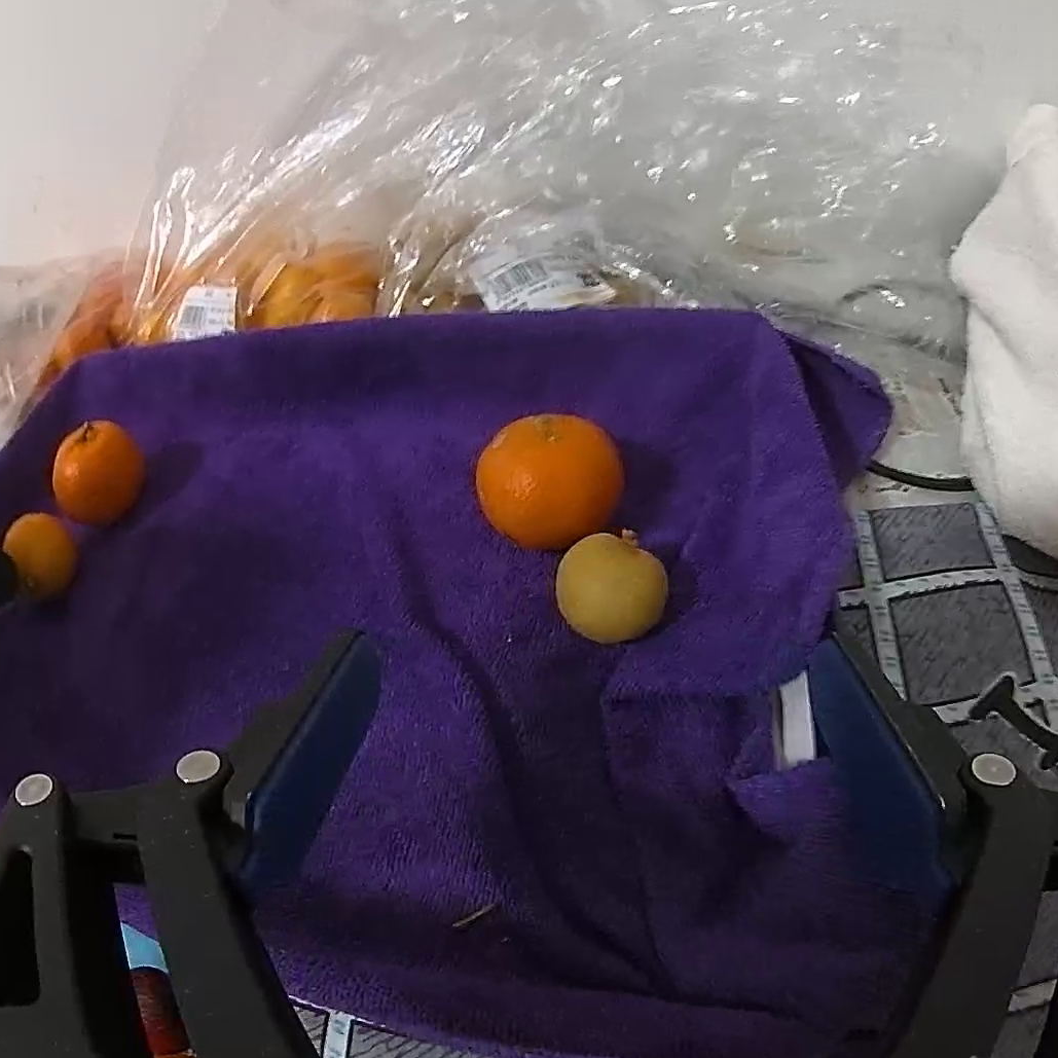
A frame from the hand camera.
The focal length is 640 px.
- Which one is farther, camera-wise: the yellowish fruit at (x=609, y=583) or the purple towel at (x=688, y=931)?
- the yellowish fruit
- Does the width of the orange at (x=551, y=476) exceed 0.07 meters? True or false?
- false
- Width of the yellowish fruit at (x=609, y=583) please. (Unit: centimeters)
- approx. 3 centimeters
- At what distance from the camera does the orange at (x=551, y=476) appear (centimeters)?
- approx. 17 centimeters
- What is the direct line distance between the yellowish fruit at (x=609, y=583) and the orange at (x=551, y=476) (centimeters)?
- approx. 3 centimeters
